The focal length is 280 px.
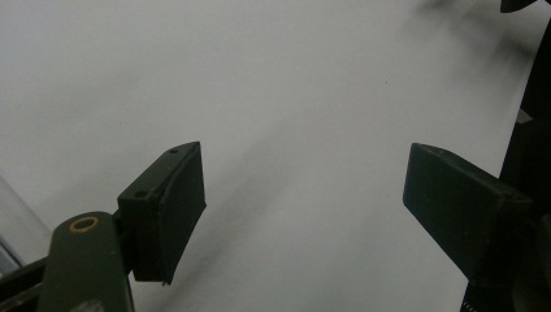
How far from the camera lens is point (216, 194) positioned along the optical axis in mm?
149

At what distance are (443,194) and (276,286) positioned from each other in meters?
0.09

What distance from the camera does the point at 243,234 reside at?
14.5cm

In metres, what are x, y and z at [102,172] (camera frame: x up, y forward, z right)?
(-0.008, 0.138, -0.086)

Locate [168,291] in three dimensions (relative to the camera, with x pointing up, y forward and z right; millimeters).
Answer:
(-61, 126, -48)

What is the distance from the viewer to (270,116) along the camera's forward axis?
0.18 metres

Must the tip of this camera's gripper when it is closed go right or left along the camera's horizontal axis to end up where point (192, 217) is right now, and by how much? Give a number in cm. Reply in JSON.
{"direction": "left", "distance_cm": 3.6}

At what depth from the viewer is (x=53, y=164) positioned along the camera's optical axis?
0.439ft

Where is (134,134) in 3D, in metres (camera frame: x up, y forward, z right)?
(0.012, 0.150, -0.076)

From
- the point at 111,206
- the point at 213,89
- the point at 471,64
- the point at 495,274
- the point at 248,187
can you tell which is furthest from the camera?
the point at 471,64

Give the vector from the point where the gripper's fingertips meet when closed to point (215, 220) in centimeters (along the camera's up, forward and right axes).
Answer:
(-3.1, 3.2, -4.1)

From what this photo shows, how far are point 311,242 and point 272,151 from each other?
0.185 ft

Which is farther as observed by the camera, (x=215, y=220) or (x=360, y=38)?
(x=360, y=38)

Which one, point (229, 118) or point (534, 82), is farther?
point (534, 82)

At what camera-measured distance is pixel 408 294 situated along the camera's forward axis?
15.6 centimetres

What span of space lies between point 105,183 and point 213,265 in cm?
6.6

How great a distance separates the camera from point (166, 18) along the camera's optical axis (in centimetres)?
18.8

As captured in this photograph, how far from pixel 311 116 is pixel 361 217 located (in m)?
0.07

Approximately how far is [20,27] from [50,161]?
8.5 centimetres

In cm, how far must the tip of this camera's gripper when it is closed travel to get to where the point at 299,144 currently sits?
6.6

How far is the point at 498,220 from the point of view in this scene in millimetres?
68

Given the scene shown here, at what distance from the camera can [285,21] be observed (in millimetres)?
220

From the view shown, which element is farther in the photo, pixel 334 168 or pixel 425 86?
pixel 425 86

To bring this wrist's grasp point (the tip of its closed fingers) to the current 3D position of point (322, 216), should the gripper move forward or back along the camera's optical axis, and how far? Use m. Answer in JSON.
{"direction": "forward", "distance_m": 0.050}

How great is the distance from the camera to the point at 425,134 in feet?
0.70

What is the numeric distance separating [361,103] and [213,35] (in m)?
0.12

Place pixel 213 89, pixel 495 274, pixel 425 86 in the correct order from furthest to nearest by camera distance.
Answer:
pixel 425 86 > pixel 213 89 > pixel 495 274
